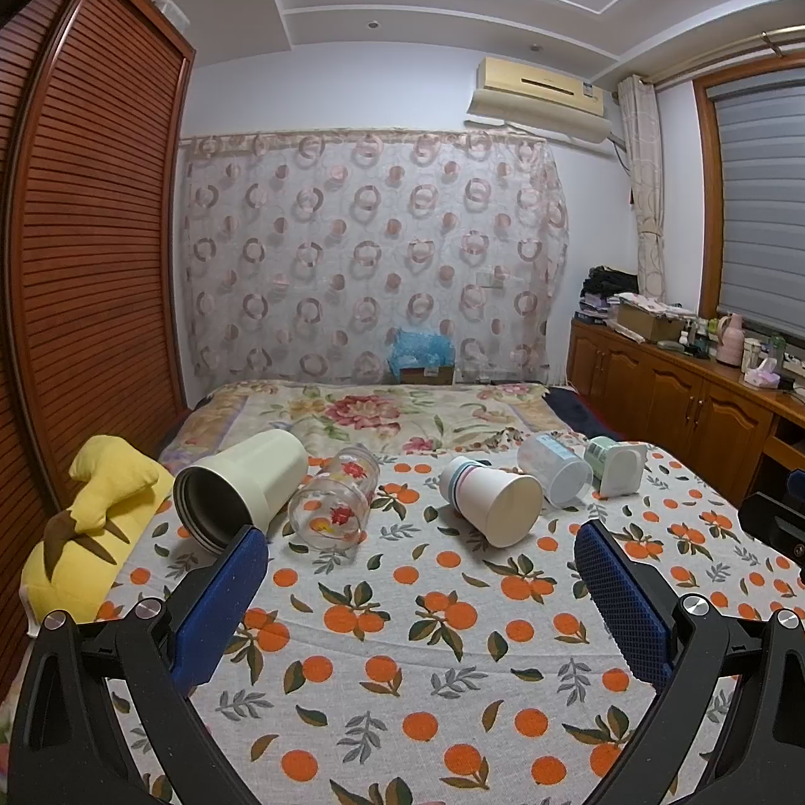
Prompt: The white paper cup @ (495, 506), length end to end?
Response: approximately 0.099 m

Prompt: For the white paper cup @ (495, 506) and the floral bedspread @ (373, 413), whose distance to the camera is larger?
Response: the floral bedspread

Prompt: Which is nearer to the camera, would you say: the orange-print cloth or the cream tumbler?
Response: the orange-print cloth

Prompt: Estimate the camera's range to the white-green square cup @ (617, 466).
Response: approximately 0.403 m

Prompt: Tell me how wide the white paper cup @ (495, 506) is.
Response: approximately 0.057 m

